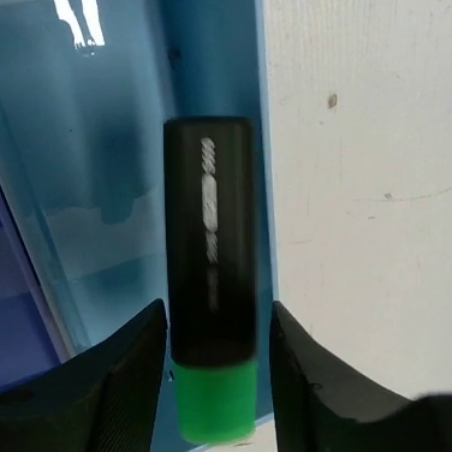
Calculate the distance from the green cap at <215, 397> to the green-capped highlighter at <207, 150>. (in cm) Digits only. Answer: 7.0
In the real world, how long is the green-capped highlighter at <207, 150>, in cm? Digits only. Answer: 9.4
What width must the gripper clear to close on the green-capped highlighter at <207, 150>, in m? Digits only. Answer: 0.024
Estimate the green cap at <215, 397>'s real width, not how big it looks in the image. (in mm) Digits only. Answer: 23
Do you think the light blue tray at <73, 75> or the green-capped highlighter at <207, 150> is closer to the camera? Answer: green-capped highlighter
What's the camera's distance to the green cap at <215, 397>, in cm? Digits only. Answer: 13.7
